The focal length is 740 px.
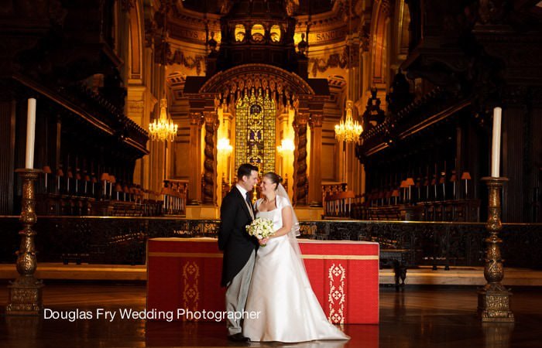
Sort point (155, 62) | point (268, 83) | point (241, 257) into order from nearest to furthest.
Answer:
point (241, 257)
point (268, 83)
point (155, 62)

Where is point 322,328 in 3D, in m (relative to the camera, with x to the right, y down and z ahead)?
(0.48, 1.44, 6.90)

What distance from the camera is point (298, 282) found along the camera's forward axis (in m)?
6.84

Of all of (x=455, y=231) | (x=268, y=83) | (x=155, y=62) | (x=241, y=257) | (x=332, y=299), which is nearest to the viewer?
(x=241, y=257)

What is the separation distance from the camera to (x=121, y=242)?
12.1 meters

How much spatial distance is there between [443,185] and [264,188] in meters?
12.4

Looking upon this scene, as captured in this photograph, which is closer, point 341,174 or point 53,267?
point 53,267

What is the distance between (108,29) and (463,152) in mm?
8563

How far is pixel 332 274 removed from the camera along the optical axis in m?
8.11

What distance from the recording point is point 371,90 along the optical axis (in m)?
27.7

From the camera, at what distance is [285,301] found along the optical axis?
22.1 feet

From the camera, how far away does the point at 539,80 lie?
14352mm

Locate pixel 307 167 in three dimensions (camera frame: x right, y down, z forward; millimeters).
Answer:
(1393, -255, 28625)

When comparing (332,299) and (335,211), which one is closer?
(332,299)

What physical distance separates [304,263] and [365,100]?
26.3 metres

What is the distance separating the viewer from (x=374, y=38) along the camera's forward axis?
32.5m

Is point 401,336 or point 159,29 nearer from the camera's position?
point 401,336

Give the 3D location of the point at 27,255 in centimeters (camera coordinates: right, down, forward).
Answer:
(-271, 91, 822)

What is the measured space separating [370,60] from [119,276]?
2350 centimetres

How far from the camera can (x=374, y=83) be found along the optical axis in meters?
32.1

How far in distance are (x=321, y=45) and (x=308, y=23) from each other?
1465 mm

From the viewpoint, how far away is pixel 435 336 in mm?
7090

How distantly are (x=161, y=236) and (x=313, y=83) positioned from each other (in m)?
17.9
